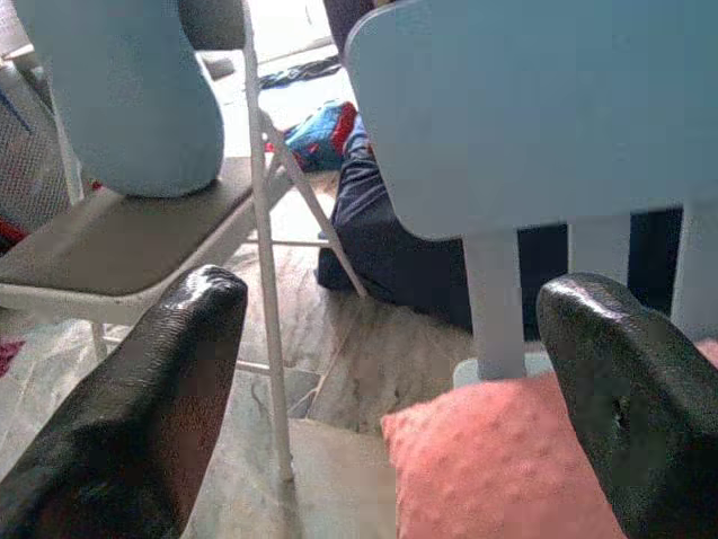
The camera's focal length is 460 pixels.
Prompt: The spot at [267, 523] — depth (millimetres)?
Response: 724

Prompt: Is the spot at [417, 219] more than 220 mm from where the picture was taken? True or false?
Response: True

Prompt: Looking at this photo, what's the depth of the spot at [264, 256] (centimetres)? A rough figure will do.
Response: 66

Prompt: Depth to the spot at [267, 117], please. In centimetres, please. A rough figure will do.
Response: 65

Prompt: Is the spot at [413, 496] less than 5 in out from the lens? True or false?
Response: False

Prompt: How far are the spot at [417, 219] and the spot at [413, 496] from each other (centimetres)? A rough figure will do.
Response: 22

